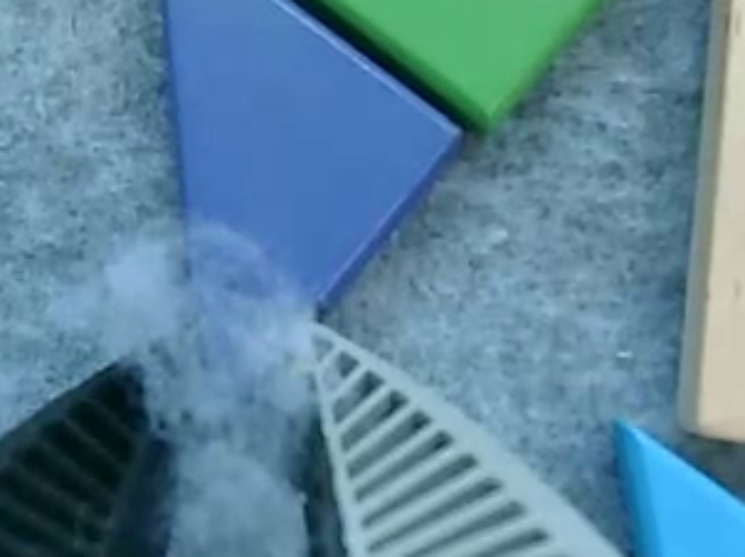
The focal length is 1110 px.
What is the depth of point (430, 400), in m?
0.107
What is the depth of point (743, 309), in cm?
12.4
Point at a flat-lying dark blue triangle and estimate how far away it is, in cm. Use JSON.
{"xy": [309, 149], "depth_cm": 12.7}
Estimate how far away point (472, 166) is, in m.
0.136
